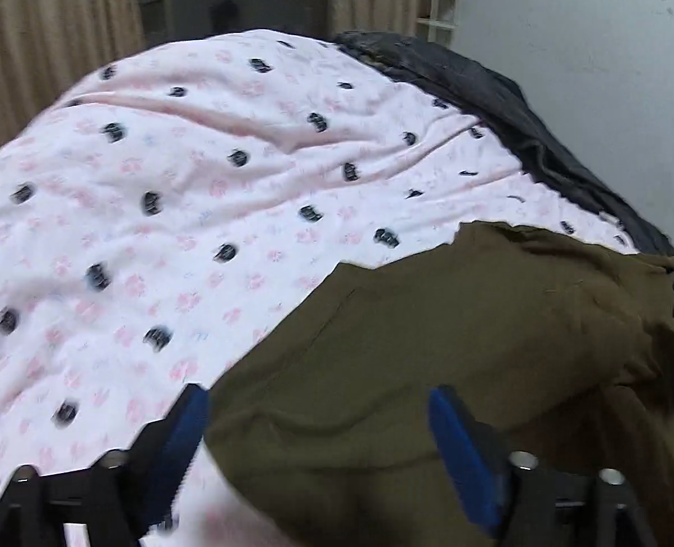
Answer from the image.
**Tell me the distance from the viewpoint to the point at (355,371). Use centimeters.**
About 29.1 cm

**Determine whether the point at (514,104) is located at a distance greater than 100 cm from the camera. Answer yes or no.**
No

**I want to know how far the point at (57,186) is from the camera. Use centimeters.**
About 30.4 cm

**Depth of the point at (191,515) from the viewer, in centimeters?**
About 20.5 cm

